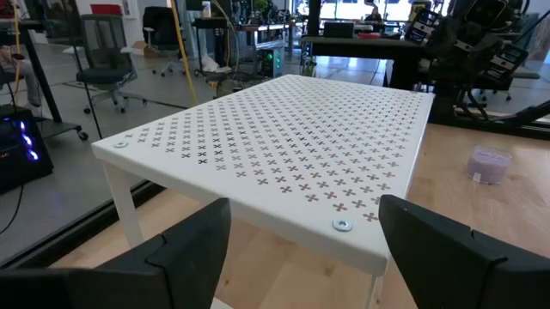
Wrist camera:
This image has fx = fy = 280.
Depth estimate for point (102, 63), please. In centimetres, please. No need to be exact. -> ~345 centimetres.
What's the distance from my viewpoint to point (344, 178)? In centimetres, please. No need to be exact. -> ~17 centimetres.
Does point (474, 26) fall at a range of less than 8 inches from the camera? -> No.
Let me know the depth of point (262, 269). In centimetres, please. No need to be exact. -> ~28 centimetres.
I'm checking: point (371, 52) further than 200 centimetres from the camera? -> No.
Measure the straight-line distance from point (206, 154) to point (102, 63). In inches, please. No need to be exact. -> ~160 inches.
